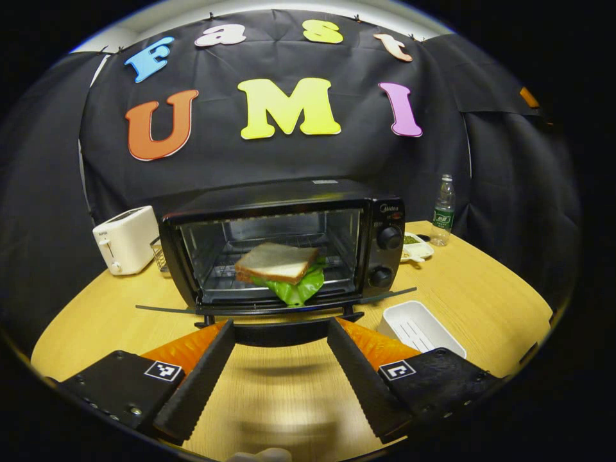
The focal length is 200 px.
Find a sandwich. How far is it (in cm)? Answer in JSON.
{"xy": [278, 267], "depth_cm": 27.9}
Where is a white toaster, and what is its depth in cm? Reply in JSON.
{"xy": [124, 235], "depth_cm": 37.1}
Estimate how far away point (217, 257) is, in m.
0.373
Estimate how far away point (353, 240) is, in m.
0.268
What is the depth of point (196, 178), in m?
0.566
